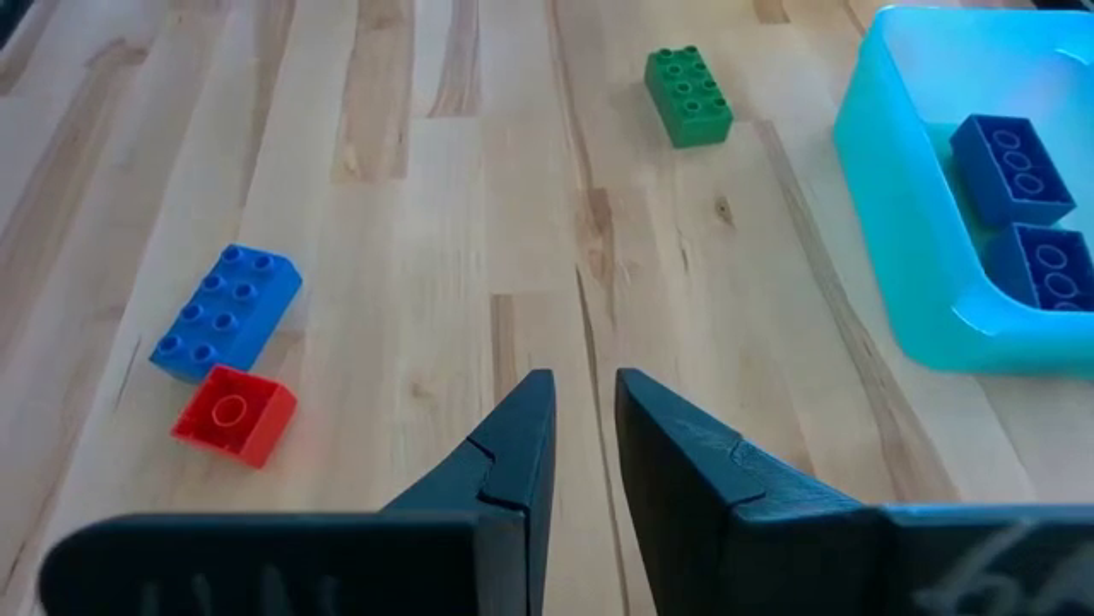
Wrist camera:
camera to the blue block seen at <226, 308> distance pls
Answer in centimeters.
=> 24.3 centimeters
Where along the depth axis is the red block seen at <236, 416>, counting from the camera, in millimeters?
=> 222 millimeters
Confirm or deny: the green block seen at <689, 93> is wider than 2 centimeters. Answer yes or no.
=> Yes
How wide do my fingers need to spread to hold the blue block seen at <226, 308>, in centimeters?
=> 3.7 centimeters
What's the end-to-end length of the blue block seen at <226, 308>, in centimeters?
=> 6.4 centimeters
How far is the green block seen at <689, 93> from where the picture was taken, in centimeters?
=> 31.8 centimeters
